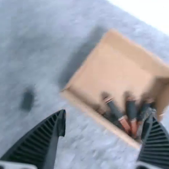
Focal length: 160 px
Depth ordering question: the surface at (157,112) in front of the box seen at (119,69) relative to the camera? Yes
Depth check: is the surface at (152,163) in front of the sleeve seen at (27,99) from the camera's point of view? Yes
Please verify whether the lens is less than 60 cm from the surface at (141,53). Yes
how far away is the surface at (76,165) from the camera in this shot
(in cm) 27.8 cm
